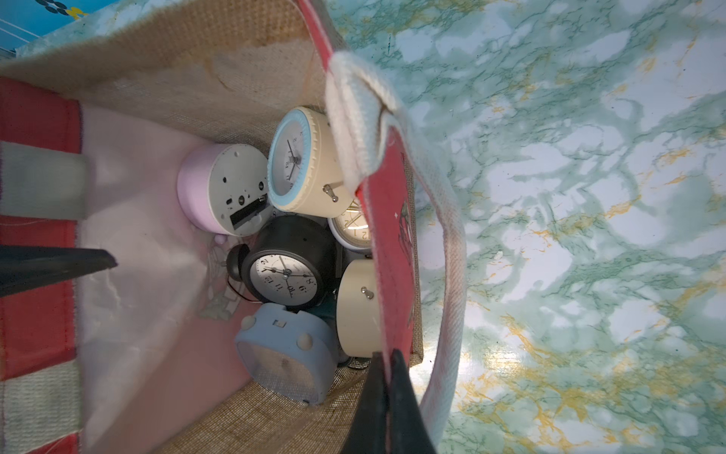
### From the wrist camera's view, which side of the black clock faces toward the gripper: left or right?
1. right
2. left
1

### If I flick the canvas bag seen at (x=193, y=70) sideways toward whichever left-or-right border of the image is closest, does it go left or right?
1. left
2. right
1

